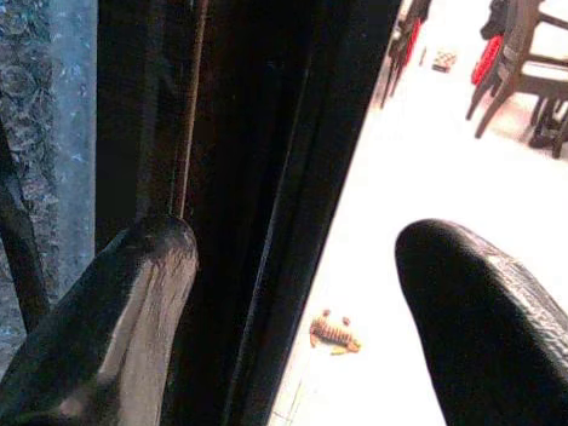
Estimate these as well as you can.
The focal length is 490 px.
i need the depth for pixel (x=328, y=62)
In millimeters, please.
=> around 142 mm
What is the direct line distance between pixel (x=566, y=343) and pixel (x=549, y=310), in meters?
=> around 0.006 m
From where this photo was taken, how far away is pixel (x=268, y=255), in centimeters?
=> around 18.2 cm
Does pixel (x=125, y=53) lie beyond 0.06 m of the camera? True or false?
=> true
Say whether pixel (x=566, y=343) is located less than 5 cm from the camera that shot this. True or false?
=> false
